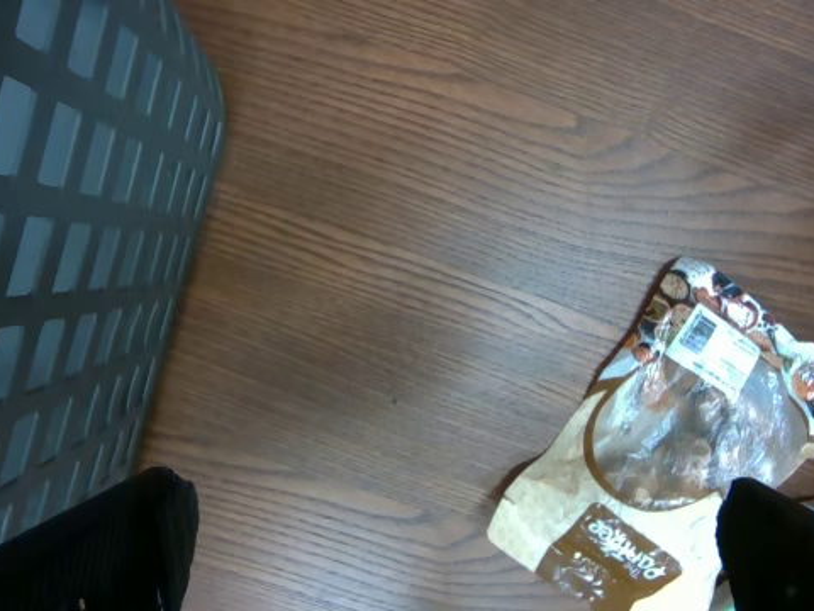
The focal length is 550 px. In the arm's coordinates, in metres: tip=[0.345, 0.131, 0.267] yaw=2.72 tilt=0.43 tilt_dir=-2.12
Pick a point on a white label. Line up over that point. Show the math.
White label: pixel (713, 350)
Where the gripper would land: (428, 345)
Offset right in the image: about 0.178 m
Offset up in the image: about 0.001 m
Image right, in the arm's axes = (cos(yaw), sin(yaw)) = (cos(2.72), sin(2.72)) = (-0.912, 0.409)
Image up, in the arm's axes = (-sin(yaw), cos(yaw)) = (-0.409, -0.912)
Move = offset right * image right + offset up * image up = 0.178 * (-0.912, 0.409) + 0.001 * (-0.409, -0.912) = (-0.163, 0.072) m
New position = tip + move = (0.345, 0.131) + (-0.163, 0.072) = (0.182, 0.203) m
Distance to move = sqrt((-0.163)^2 + 0.072^2) = 0.178 m
Lined up already (within 0.02 m)? 0.178 >= 0.02, so no
